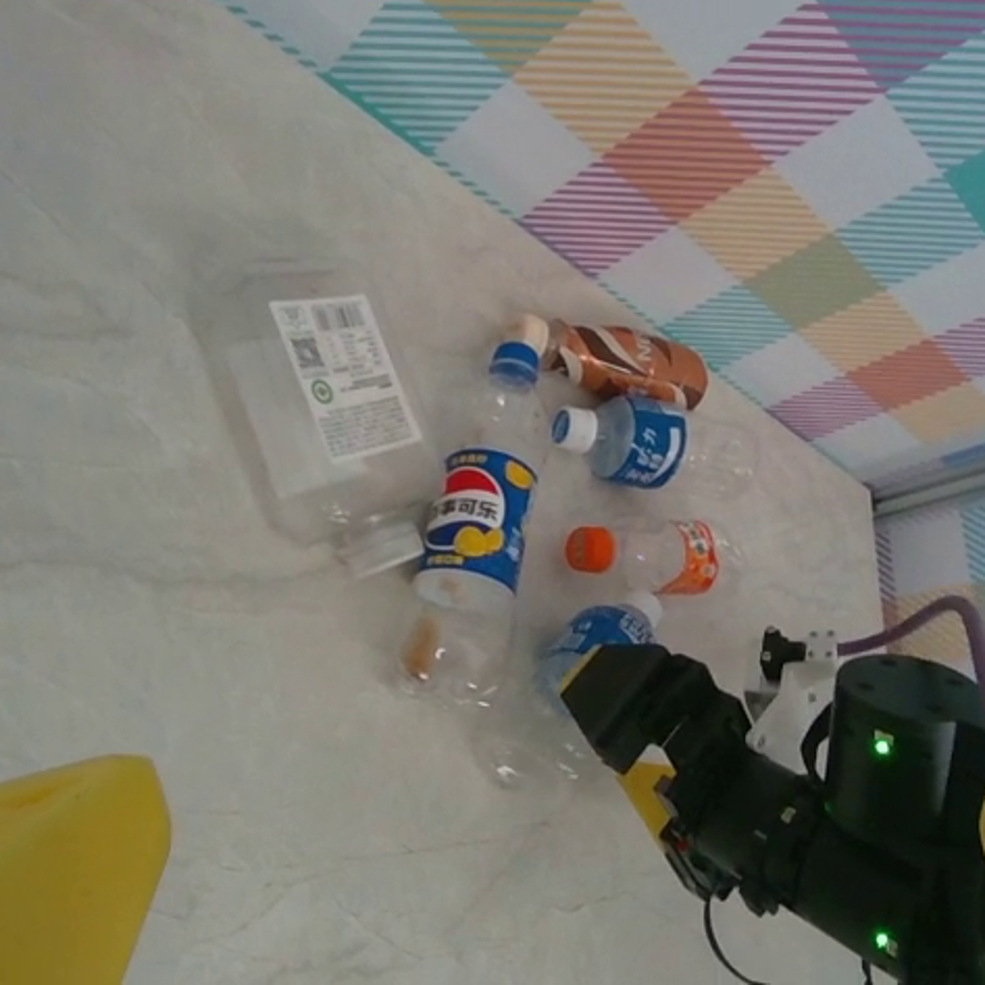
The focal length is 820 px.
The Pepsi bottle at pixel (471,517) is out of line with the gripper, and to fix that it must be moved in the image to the right.
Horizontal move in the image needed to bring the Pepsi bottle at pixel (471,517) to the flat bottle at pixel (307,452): left.
